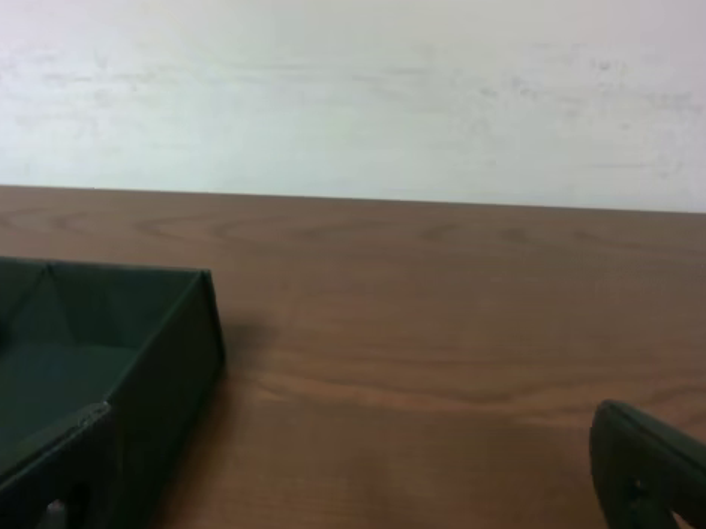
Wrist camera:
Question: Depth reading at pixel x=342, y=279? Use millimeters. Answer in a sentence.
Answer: It's about 457 mm away.

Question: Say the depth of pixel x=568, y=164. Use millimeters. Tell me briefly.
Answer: 580 mm.

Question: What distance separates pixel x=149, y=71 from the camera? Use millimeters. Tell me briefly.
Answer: Roughly 605 mm from the viewpoint.

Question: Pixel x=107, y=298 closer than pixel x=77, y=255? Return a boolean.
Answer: true

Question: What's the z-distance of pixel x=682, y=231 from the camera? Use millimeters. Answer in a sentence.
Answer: It's 536 mm away.

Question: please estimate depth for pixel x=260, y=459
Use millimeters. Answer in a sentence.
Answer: Its depth is about 287 mm.

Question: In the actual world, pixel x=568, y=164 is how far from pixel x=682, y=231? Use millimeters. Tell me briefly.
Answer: Best guess: 142 mm.

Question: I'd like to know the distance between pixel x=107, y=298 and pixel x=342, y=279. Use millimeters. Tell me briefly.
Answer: Around 200 mm, point to point.

